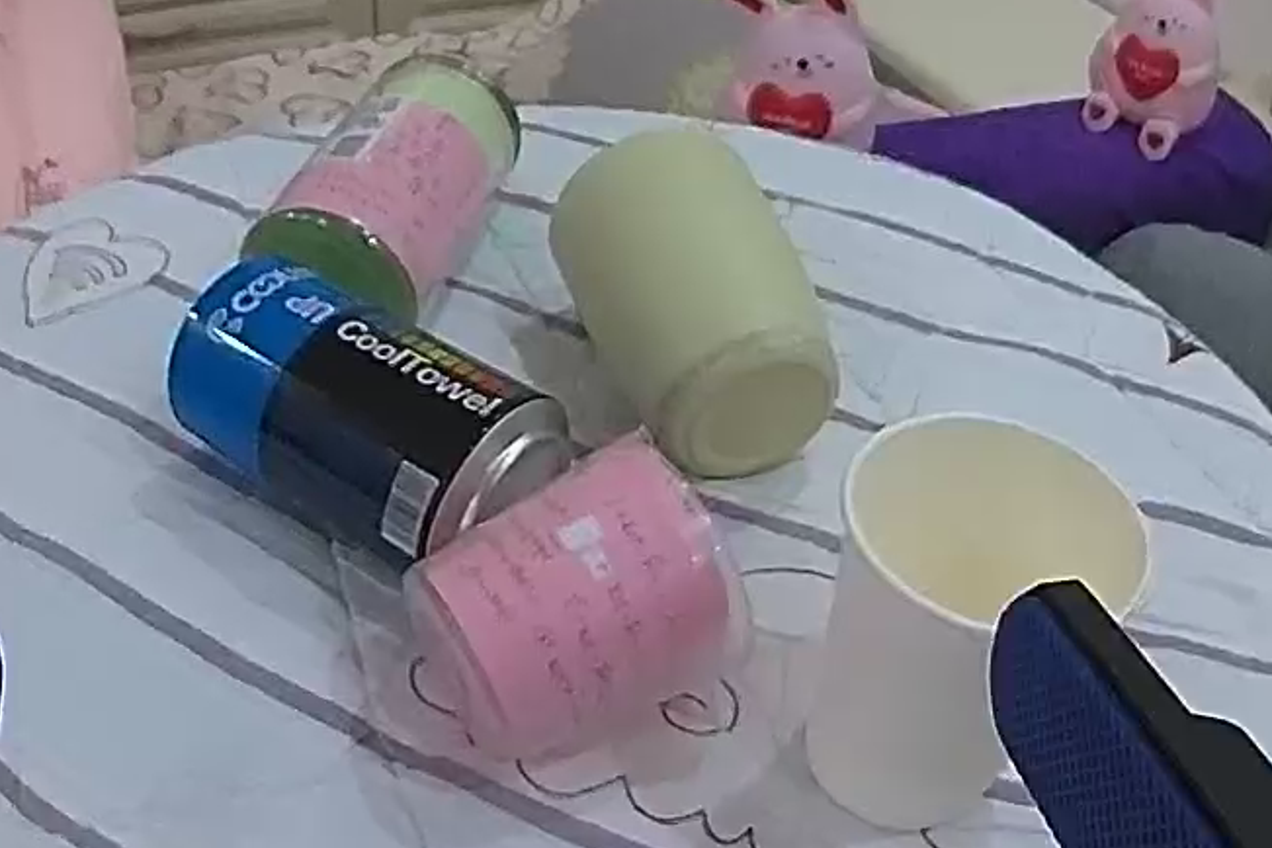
how long the pale green cup seen at [682, 270] is? Round it. Write numbers in words.
twelve centimetres
width of the pale green cup seen at [682, 270]? Round it. Write numbers in words.
seven centimetres
I'm curious how wide the pink cup seen at [594, 596] is. Round it. Write numbers in words.
seven centimetres
